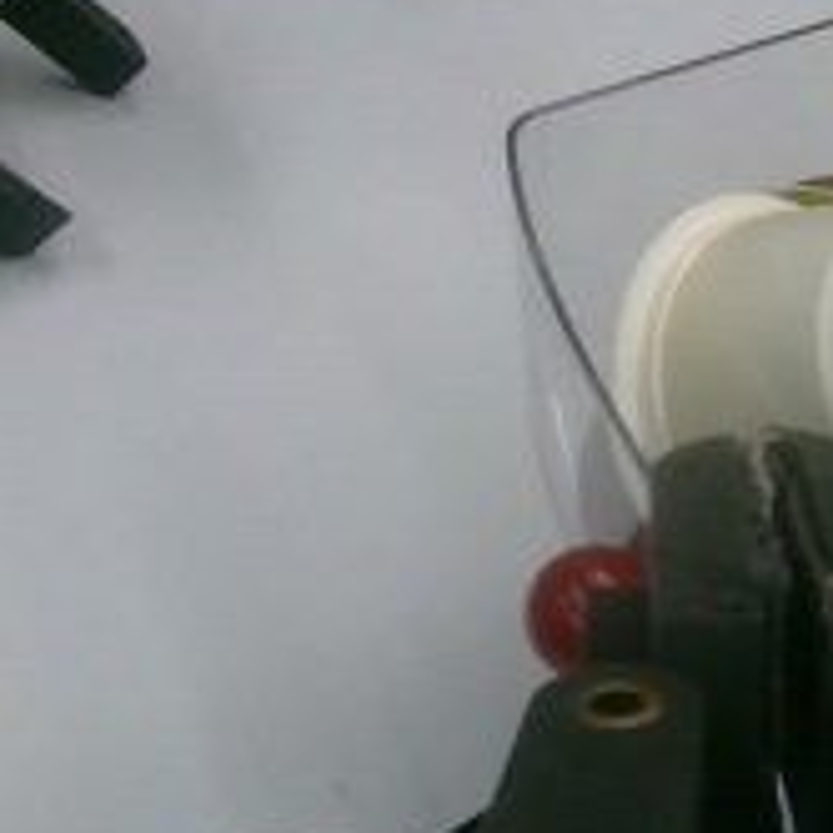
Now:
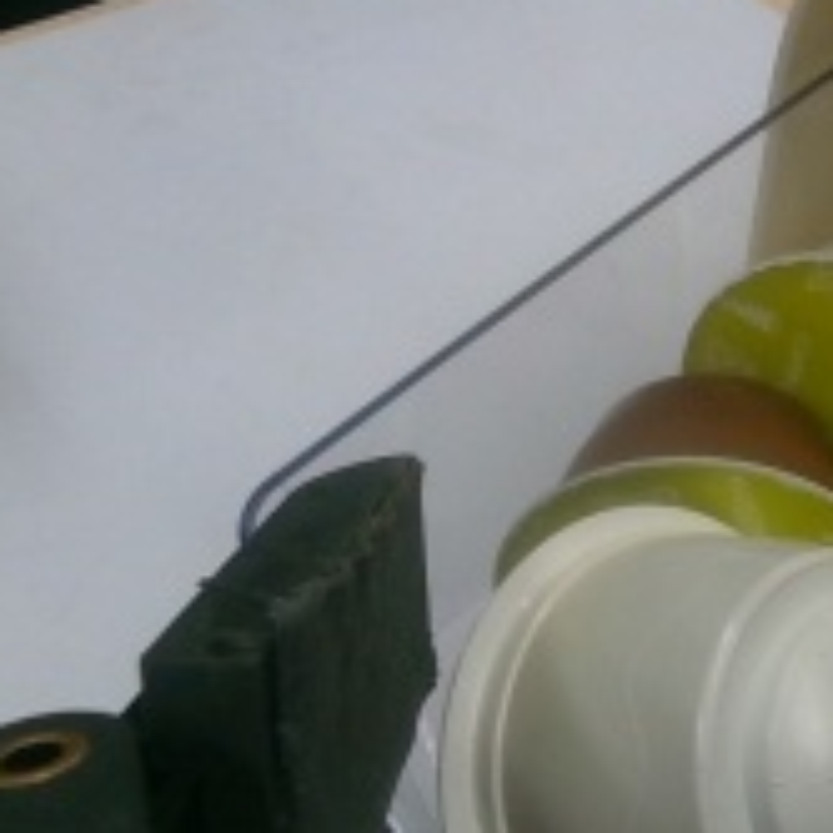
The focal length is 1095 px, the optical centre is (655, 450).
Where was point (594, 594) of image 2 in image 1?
[752, 236]
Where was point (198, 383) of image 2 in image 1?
[393, 213]
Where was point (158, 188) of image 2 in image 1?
[396, 55]
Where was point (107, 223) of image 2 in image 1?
[348, 71]
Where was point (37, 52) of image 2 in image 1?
out of view
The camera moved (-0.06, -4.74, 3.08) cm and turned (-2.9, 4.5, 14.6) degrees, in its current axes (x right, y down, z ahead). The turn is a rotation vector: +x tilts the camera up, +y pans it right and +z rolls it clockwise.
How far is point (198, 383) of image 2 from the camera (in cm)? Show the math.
In image 1: (393, 213)
Lens distortion: small
Without the rotation = (393, 213) rotated by (2.9, -4.5, -14.6) degrees = (237, 236)
Disparity in y = 236 − 383 = -147 px
Pixels from centre = 236 − 450 = -214 px
Depth = (focal length × move down − pixels from centre × move ahead) / disparity = (1095 × (-4.74) − (-214) × 3.08) / (-147) = (-5190.3 − (-659.12)) / (-147) = -4531.18 / (-147) = 30.8 cm
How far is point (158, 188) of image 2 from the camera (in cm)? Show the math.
In image 1: (396, 55)
Lens distortion: small
Without the rotation = (396, 55) rotated by (2.9, -4.5, -14.6) degrees = (195, 74)
Disparity in y = 74 − 188 = -114 px
Pixels from centre = 74 − 450 = -376 px
Depth = (focal length × move down − pixels from centre × move ahead) / disparity = (1095 × (-4.74) − (-376) × 3.08) / (-114) = (-5190.3 − (-1158.08)) / (-114) = -4032.22 / (-114) = 35.4 cm
